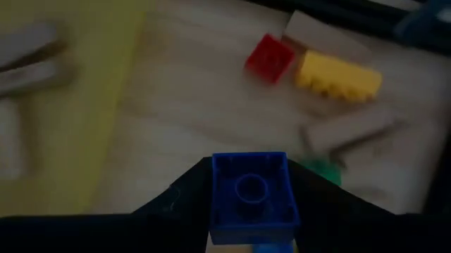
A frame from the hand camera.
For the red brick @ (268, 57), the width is 3cm.
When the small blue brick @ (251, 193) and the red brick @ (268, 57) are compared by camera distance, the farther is the red brick.
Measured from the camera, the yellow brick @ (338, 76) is 18cm away.
